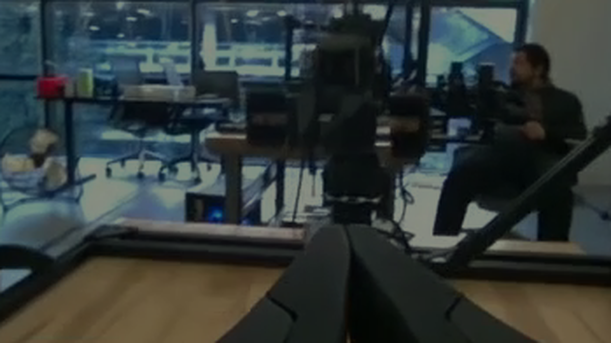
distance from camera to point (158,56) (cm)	457.4
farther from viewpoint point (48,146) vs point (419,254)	point (48,146)
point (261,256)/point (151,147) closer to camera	point (261,256)
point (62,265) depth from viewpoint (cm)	74.3
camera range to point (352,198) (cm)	77.6
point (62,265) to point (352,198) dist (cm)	39.6
